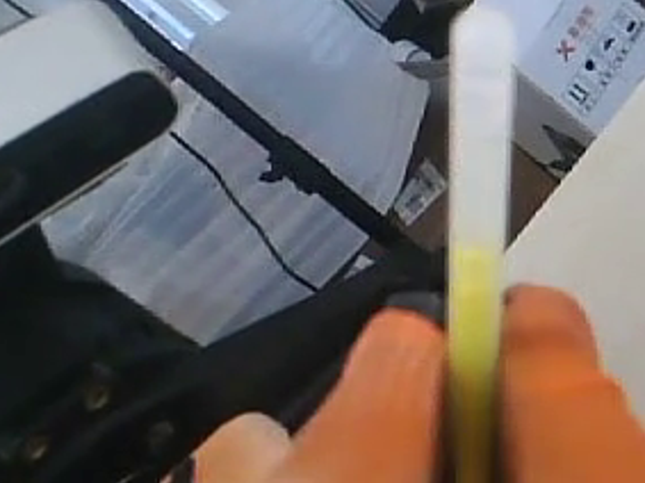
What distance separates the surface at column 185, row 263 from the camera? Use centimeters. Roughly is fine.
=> 170 cm.
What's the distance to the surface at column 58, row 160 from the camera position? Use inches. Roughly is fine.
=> 8 in.
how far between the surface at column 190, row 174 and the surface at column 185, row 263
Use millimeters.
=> 129 mm.
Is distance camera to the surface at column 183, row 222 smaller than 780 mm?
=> No.
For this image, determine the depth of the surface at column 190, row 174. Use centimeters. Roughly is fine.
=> 170 cm.
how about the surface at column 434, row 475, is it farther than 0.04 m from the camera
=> Yes.
